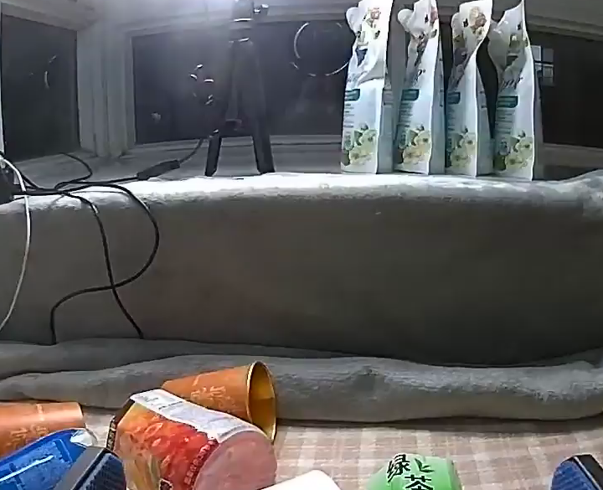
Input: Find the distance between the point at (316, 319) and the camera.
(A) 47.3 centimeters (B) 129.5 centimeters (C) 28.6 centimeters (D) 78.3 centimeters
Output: (A)
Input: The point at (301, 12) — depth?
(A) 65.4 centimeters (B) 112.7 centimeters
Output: (B)
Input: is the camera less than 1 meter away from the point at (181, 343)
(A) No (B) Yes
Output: (B)
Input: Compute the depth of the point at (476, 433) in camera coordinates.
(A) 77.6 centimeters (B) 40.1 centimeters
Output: (B)
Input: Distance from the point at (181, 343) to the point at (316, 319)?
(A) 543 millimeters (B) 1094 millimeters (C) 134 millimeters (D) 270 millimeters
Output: (C)
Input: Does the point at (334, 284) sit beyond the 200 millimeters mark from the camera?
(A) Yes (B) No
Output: (A)
